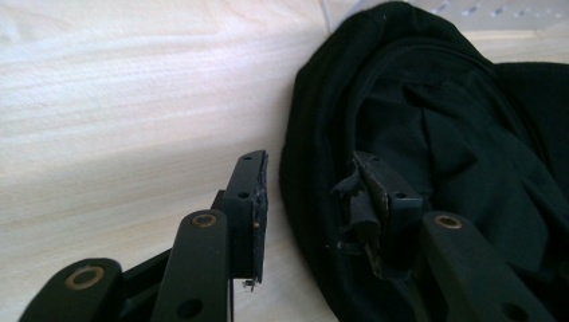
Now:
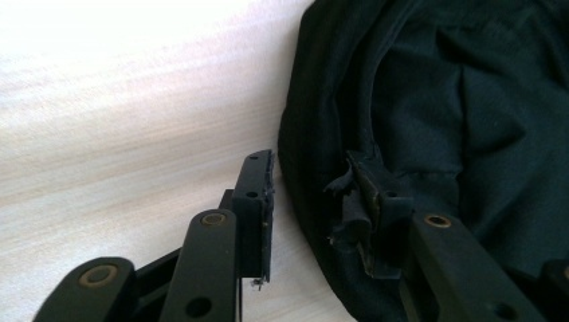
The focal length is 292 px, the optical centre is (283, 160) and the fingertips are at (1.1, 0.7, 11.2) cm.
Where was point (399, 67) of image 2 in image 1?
[374, 110]
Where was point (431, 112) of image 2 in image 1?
[402, 144]
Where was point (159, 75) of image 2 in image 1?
[179, 118]
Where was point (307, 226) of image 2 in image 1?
[306, 239]
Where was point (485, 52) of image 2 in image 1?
[443, 103]
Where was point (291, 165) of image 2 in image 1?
[292, 186]
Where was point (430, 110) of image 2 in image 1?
[401, 142]
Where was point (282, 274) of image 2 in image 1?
[274, 288]
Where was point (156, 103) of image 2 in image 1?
[176, 140]
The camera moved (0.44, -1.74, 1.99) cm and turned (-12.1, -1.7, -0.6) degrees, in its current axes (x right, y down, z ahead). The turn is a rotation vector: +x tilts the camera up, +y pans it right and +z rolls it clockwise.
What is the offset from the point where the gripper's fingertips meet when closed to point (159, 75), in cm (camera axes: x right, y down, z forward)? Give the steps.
In image 1: (179, 118)
Lens distortion: small
Corrected for the turn = (179, 118) rotated by (12.1, 1.7, 0.6) degrees = (184, 52)
Shift in x = 184 - 159 = 25 px
Pixels from centre = 184 - 283 = -99 px
Depth = (focal length × move right - pixels from centre × move ahead) / shift = (292 × 0.44 - (-99) × 1.99) / 25 = (128.48 - (-197.01)) / 25 = 325.49 / 25 = 13.0 cm
Right of the camera = (x - centre x) × depth / focal length = (159 - 283) × 13.0 / 292 = -5.5 cm
Down from the camera = (y - centre y) × depth / focal length = (75 - 160) × 13.0 / 292 = -3.8 cm
Offset = (right, down, depth) - fingertips = (-5.5, -3.8, 13.0) - (1.1, 0.7, 11.2) = (-6.6, -4.5, 1.8) cm
If I closed now, would that point be between the fingertips? no
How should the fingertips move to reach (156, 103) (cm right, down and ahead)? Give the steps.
In image 1: (176, 140)
Lens distortion: small
Corrected for the turn = (176, 140) rotated by (12.1, 1.7, 0.6) degrees = (182, 76)
Shift in y = 76 - 103 = -27 px
Pixels from centre = 76 - 160 = -84 px
Depth = (focal length × move down - pixels from centre × move ahead) / shift = (292 × (-1.74) - (-84) × 1.99) / (-27) = (-508.08 - (-167.16)) / (-27) = -340.92 / (-27) = 12.6 cm
Right of the camera = (x - centre x) × depth / focal length = (156 - 283) × 12.6 / 292 = -5.5 cm
Down from the camera = (y - centre y) × depth / focal length = (103 - 160) × 12.6 / 292 = -2.5 cm
Offset = (right, down, depth) - fingertips = (-5.5, -2.5, 12.6) - (1.1, 0.7, 11.2) = (-6.6, -3.2, 1.4) cm
If I closed now, would that point be between the fingertips? no
